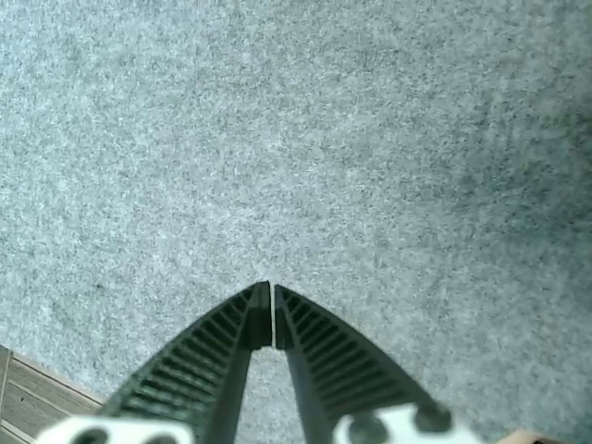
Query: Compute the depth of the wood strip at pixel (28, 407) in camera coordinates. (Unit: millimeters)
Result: 1342 mm
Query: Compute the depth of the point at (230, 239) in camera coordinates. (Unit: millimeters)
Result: 260 mm
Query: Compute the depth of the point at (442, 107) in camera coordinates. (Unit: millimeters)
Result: 215 mm
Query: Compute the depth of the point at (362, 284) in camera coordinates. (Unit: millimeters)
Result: 232 mm
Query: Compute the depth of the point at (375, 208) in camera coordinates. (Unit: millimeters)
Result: 228 mm
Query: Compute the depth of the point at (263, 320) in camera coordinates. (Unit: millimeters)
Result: 120 mm
